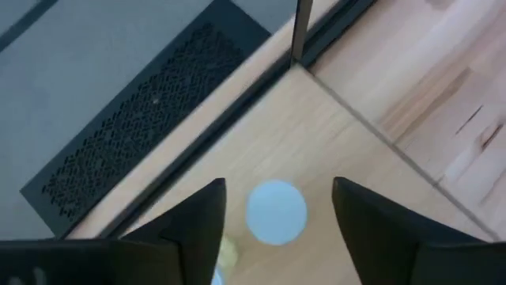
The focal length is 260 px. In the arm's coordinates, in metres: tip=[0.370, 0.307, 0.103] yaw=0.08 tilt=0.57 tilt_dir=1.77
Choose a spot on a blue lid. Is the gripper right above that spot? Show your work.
Blue lid: at (276, 210)
Going straight down, the gripper lands at: (279, 189)
Offset right in the image ~ -0.001 m
Offset up in the image ~ -0.009 m
Image right, in the arm's axes = (cos(yaw), sin(yaw)) = (cos(0.08), sin(0.08)) = (0.997, 0.080)
Image up, in the arm's axes = (-sin(yaw), cos(yaw)) = (-0.080, 0.997)
Move = offset right * image right + offset up * image up = -0.001 * (0.997, 0.080) + (-0.009) * (-0.080, 0.997) = (0.000, -0.009) m
New position = tip + move = (0.370, 0.307) + (0.000, -0.009) = (0.370, 0.298) m
Length of the move = sqrt(0.000**2 + (-0.009)**2) = 0.009 m
Lined up (within 0.02 m)? 0.009 < 0.02, so yes
